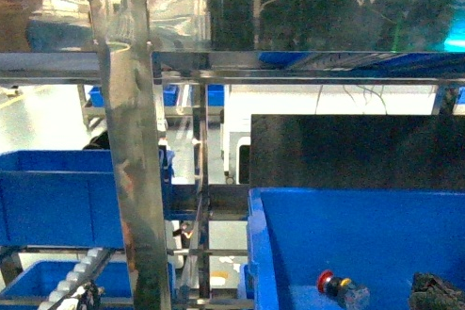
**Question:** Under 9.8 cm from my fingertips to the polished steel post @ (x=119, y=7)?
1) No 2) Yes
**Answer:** 1

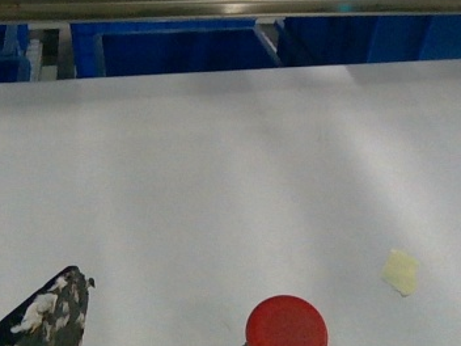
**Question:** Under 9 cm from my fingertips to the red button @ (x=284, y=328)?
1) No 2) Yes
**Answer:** 1

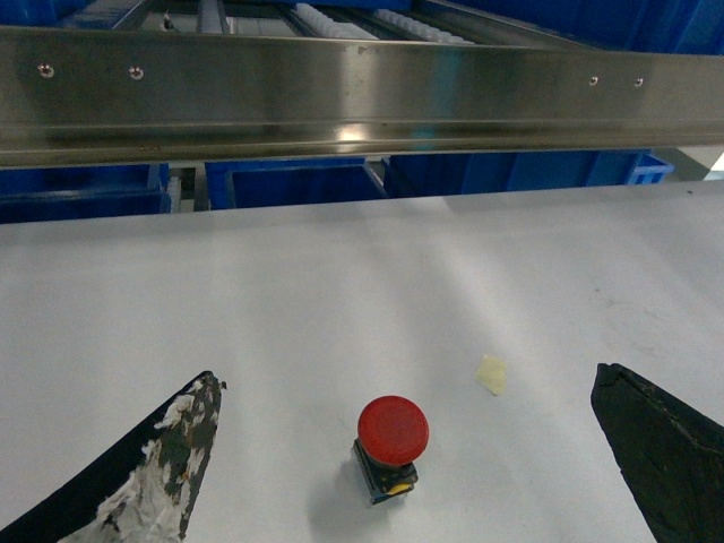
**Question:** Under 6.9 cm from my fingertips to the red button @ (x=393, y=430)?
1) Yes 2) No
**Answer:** 2

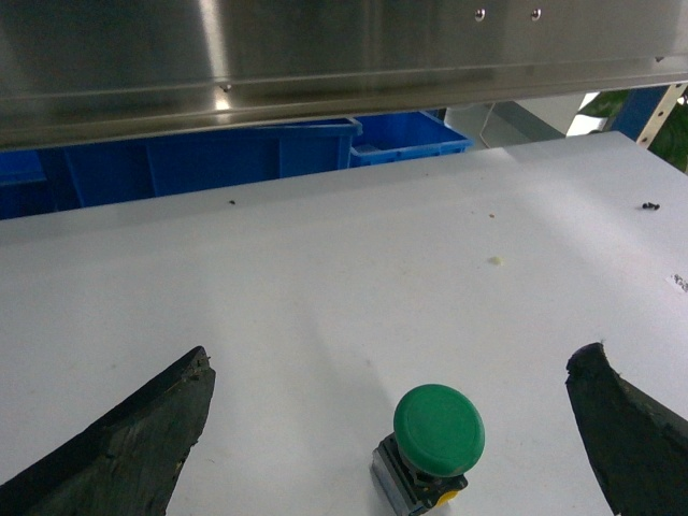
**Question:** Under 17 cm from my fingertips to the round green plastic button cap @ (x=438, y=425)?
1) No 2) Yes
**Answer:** 2

